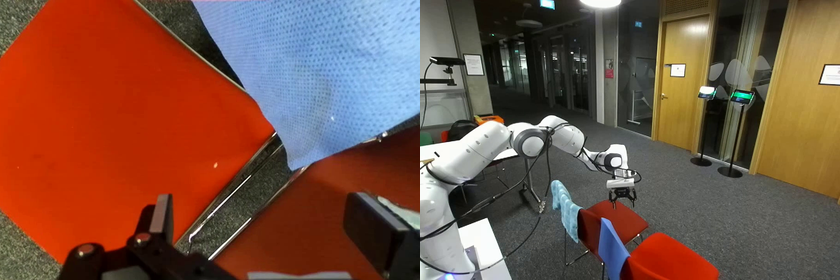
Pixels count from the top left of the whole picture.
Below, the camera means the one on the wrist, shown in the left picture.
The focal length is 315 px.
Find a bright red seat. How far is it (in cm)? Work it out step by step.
Location: (112, 128)
Edge pixels: (4, 53), (197, 216)
Size in pixels = sqrt((197 - 4)**2 + (216 - 53)**2) = 253 px
Physical size ~ 42.1 cm
Depth = focal length * physical size / size in pixels = 315 * 42.1 / 253 = 52.4 cm
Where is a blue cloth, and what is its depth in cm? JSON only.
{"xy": [347, 69], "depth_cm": 19.2}
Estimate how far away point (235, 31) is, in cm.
27.9
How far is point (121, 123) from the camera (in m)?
0.518
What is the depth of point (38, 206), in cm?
54.2
